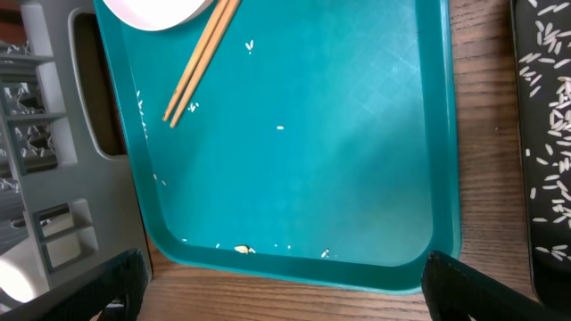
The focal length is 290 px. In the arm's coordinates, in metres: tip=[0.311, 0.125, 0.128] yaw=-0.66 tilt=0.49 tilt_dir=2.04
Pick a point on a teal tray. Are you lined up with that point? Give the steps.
Teal tray: pixel (337, 183)
Where the gripper would land: (362, 170)
Gap right in the image ≈ -0.019 m
Gap up in the image ≈ -0.012 m
Image right, in the arm's axes = (cos(yaw), sin(yaw)) = (cos(-0.66), sin(-0.66)) = (0.790, -0.613)
Image up, in the arm's axes = (-sin(yaw), cos(yaw)) = (0.613, 0.790)
Move = gap right * image right + gap up * image up = -0.019 * (0.790, -0.613) + (-0.012) * (0.613, 0.790) = (-0.022, 0.002) m
New position = tip + move = (0.311, 0.125) + (-0.022, 0.002) = (0.289, 0.127) m
Length of the move = sqrt((-0.022)^2 + 0.002^2) = 0.022 m
Lined up (within 0.02 m)? 0.022 >= 0.02, so no
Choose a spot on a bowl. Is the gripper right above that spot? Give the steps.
Bowl: pixel (149, 14)
Where the gripper would land: (362, 170)
Gap right in the image ≈ -0.195 m
Gap up in the image ≈ 0.124 m
Image right, in the arm's axes = (cos(yaw), sin(yaw)) = (cos(-0.66), sin(-0.66)) = (0.790, -0.613)
Image up, in the arm's axes = (-sin(yaw), cos(yaw)) = (0.613, 0.790)
Move = gap right * image right + gap up * image up = -0.195 * (0.790, -0.613) + 0.124 * (0.613, 0.790) = (-0.078, 0.217) m
New position = tip + move = (0.311, 0.125) + (-0.078, 0.217) = (0.233, 0.342) m
Length of the move = sqrt((-0.078)^2 + 0.217^2) = 0.231 m
Lined up (within 0.02 m)? 0.231 >= 0.02, so no
